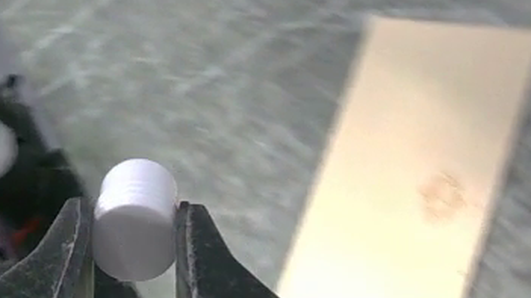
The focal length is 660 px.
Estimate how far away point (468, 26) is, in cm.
41.1
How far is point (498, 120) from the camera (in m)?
0.38
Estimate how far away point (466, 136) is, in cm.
38.9
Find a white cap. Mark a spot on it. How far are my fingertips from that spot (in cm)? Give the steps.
Where the fingertips would meet: pixel (146, 215), depth ≈ 14.9 cm
White cap: pixel (135, 242), depth ≈ 13.7 cm
Ahead = object depth - fingertip depth = 13.7 - 14.9 = -1.2 cm
Right of the fingertips ≈ -0.2 cm
Down from the fingertips ≈ 0.4 cm
Total distance = √(ahead² + right² + down²) = √((-1.2)² + (-0.2)² + 0.4²) = 1.3 cm
